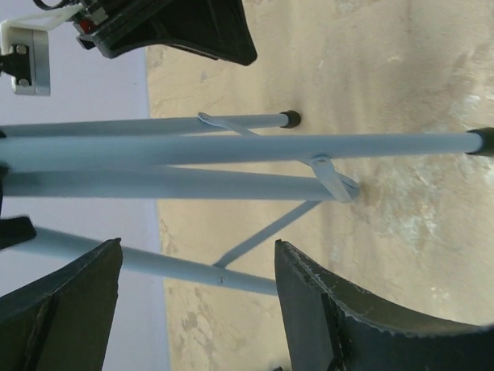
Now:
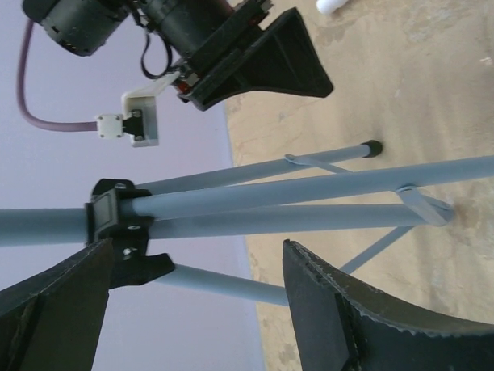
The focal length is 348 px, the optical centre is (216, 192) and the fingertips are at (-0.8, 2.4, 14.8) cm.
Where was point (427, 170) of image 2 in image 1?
[342, 142]
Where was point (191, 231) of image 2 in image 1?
[65, 190]
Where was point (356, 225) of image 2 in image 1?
[266, 196]
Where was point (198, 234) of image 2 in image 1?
[74, 194]
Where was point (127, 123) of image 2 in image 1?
[5, 59]
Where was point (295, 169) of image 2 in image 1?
[207, 130]
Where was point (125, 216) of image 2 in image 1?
out of view
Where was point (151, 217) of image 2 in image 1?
[2, 166]
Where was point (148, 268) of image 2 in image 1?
out of view
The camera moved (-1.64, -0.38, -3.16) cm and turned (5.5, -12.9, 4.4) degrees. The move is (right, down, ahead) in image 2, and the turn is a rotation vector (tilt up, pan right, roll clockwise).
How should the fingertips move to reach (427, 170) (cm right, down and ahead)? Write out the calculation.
Match in image 1: (342, 142)
Lens distortion: small
With the camera's turn undone = (342, 142) rotated by (-5.5, 12.9, -4.4) degrees = (435, 158)
Disparity in y = 158 - 170 = -12 px
Pixels from centre = 158 - 192 = -34 px
Depth = (focal length * move down - pixels from centre * move ahead) / disparity = (348 * (-0.38) - (-34) * (-3.16)) / (-12) = (-132.24 - 107.44) / (-12) = -239.68 / (-12) = 20.0 cm
Right of the camera = (x - centre x) * depth / focal length = (427 - 216) * 20.0 / 348 = 12.1 cm
Down from the camera = (y - centre y) * depth / focal length = (170 - 192) * 20.0 / 348 = -1.3 cm
Offset = (right, down, depth) - fingertips = (12.1, -1.3, 20.0) - (-0.8, 2.4, 14.8) = (12.9, -3.7, 5.2) cm
Would closing now pinch that exact spot? no
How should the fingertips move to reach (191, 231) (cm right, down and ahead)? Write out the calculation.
Match in image 1: (65, 190)
Lens distortion: small
With the camera's turn undone = (65, 190) rotated by (-5.5, 12.9, -4.4) degrees = (152, 231)
Disparity in x = 152 - 191 = -39 px
Pixels from centre = 152 - 216 = -64 px
Depth = (focal length * move right - pixels from centre * move ahead) / disparity = (348 * (-1.64) - (-64) * (-3.16)) / (-39) = (-570.72 - 202.24) / (-39) = -772.96 / (-39) = 19.8 cm
Right of the camera = (x - centre x) * depth / focal length = (191 - 216) * 19.8 / 348 = -1.4 cm
Down from the camera = (y - centre y) * depth / focal length = (231 - 192) * 19.8 / 348 = 2.2 cm
Offset = (right, down, depth) - fingertips = (-1.4, 2.2, 19.8) - (-0.8, 2.4, 14.8) = (-0.6, -0.2, 5.0) cm
Would closing now pinch that exact spot? no
